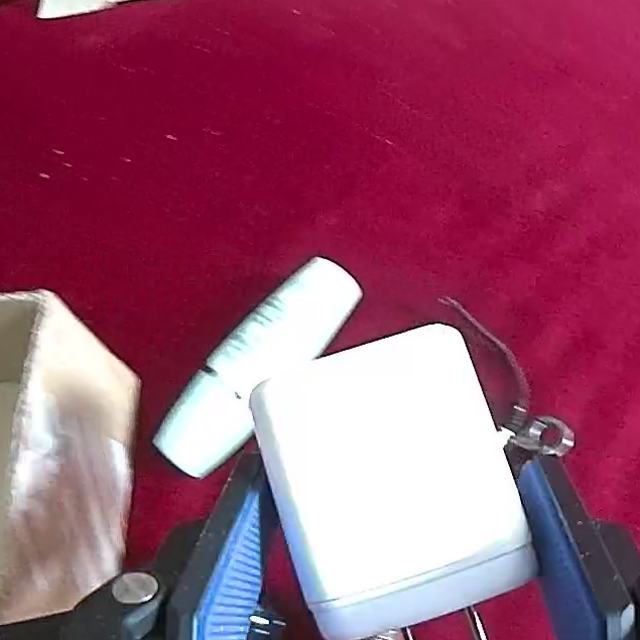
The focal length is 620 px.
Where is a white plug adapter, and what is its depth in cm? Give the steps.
Position in the image: (382, 448)
Endpoints: (280, 518), (502, 449)
Size in pixels = √((502 - 280)² + (518 - 449)²) = 232 px
True size ≈ 4.0 cm
Depth = focal length × true size / size in pixels = 620 × 4.0 / 232 = 10.7 cm
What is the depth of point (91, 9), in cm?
32.6
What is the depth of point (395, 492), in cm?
10.0
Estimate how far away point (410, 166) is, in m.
0.260
